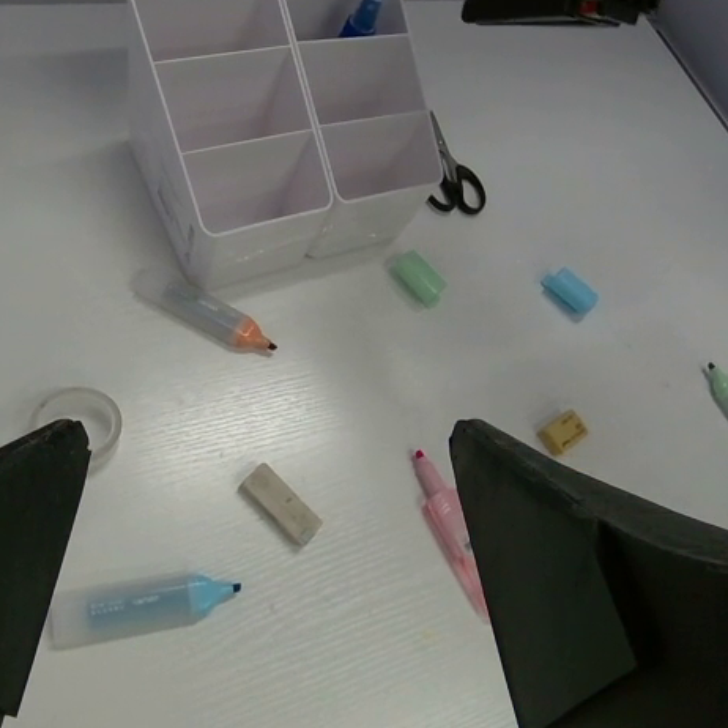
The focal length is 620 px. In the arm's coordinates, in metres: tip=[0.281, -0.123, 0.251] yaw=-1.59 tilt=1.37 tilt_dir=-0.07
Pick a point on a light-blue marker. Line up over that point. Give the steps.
Light-blue marker: pixel (103, 613)
Going straight down, the gripper lands at: (182, 573)
Gap right in the picture ≈ -0.042 m
Gap up in the picture ≈ -0.023 m
Picture right, in the arm's axes = (cos(yaw), sin(yaw)) = (cos(-1.59), sin(-1.59)) = (-0.019, -1.000)
Picture up, in the arm's axes = (-sin(yaw), cos(yaw)) = (1.000, -0.019)
Move = gap right × picture right + gap up × picture up = -0.042 × (-0.019, -1.000) + (-0.023) × (1.000, -0.019) = (-0.022, 0.042) m
Target = tip + move = (0.281, -0.123) + (-0.022, 0.042) = (0.259, -0.081) m
Length of the move = √((-0.022)² + 0.042²) = 0.047 m
Already lined up (within 0.02 m)? 0.047 ≥ 0.02, so no
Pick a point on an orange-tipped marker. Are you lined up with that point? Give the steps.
Orange-tipped marker: pixel (163, 287)
Going straight down, the gripper lands at: (182, 573)
Gap right in the picture ≈ -0.029 m
Gap up in the picture ≈ 0.182 m
Picture right, in the arm's axes = (cos(yaw), sin(yaw)) = (cos(-1.59), sin(-1.59)) = (-0.019, -1.000)
Picture up, in the arm's axes = (-sin(yaw), cos(yaw)) = (1.000, -0.019)
Move = gap right × picture right + gap up × picture up = -0.029 × (-0.019, -1.000) + 0.182 × (1.000, -0.019) = (0.183, 0.026) m
Target = tip + move = (0.281, -0.123) + (0.183, 0.026) = (0.464, -0.097) m
Length of the move = √(0.183² + 0.026²) = 0.185 m
Lined up (within 0.02 m)? 0.185 ≥ 0.02, so no
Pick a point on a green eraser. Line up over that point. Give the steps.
Green eraser: pixel (410, 268)
Going straight down, the gripper lands at: (182, 573)
Gap right in the picture ≈ 0.154 m
Gap up in the picture ≈ 0.226 m
Picture right, in the arm's axes = (cos(yaw), sin(yaw)) = (cos(-1.59), sin(-1.59)) = (-0.019, -1.000)
Picture up, in the arm's axes = (-sin(yaw), cos(yaw)) = (1.000, -0.019)
Move = gap right × picture right + gap up × picture up = 0.154 × (-0.019, -1.000) + 0.226 × (1.000, -0.019) = (0.223, -0.158) m
Target = tip + move = (0.281, -0.123) + (0.223, -0.158) = (0.504, -0.281) m
Length of the move = √(0.223² + (-0.158)²) = 0.273 m
Already lined up (within 0.02 m)? 0.273 ≥ 0.02, so no
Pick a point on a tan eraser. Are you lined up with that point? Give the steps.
Tan eraser: pixel (263, 487)
Going straight down, the gripper lands at: (182, 573)
Gap right in the picture ≈ 0.045 m
Gap up in the picture ≈ 0.052 m
Picture right, in the arm's axes = (cos(yaw), sin(yaw)) = (cos(-1.59), sin(-1.59)) = (-0.019, -1.000)
Picture up, in the arm's axes = (-sin(yaw), cos(yaw)) = (1.000, -0.019)
Move = gap right × picture right + gap up × picture up = 0.045 × (-0.019, -1.000) + 0.052 × (1.000, -0.019) = (0.051, -0.046) m
Target = tip + move = (0.281, -0.123) + (0.051, -0.046) = (0.332, -0.169) m
Length of the move = √(0.051² + (-0.046)²) = 0.069 m
Lined up (within 0.02 m)? 0.069 ≥ 0.02, so no
